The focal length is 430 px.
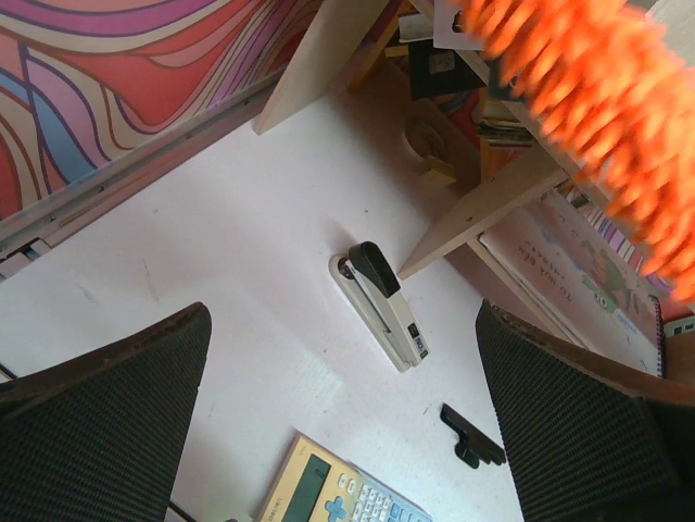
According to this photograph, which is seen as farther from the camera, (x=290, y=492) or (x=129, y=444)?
(x=290, y=492)

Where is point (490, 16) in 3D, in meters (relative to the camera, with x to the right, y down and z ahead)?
(0.070, -0.119, 0.207)

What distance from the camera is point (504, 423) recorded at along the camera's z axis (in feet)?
0.403

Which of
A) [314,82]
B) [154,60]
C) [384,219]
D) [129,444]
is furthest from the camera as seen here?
[384,219]

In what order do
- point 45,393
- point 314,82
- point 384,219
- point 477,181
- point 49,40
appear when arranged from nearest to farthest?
point 45,393, point 49,40, point 314,82, point 384,219, point 477,181

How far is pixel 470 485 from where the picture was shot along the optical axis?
0.468 m

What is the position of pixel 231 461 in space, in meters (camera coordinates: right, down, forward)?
(-0.097, 0.168, 0.355)

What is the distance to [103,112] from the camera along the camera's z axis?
1.262 ft

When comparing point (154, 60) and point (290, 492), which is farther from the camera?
point (154, 60)

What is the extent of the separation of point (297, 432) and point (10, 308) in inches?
9.96

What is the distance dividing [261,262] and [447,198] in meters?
0.343

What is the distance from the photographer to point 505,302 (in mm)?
635

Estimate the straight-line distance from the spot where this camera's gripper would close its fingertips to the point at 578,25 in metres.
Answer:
0.170

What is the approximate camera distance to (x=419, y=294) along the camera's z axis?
54.9cm

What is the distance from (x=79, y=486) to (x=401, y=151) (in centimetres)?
62.4

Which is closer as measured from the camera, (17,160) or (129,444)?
(129,444)

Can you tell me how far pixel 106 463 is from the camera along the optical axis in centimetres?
8.5

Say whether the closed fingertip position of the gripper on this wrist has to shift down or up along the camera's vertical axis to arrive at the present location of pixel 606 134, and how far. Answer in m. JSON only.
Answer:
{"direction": "up", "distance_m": 0.080}

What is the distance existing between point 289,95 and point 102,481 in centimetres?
46.2

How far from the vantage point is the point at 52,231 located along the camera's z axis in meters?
0.384

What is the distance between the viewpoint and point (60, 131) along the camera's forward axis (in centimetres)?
35.6

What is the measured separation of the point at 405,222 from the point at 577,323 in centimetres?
24.6

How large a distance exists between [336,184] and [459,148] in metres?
0.293

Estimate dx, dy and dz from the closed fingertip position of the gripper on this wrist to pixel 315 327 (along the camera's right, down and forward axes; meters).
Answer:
(-0.032, 0.053, 0.300)

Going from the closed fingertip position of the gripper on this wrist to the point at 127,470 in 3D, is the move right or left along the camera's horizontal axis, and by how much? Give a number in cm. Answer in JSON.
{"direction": "left", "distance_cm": 4.7}

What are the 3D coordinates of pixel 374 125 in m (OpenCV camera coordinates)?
(0.040, -0.204, 0.644)

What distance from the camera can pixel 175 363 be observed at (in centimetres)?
11.8
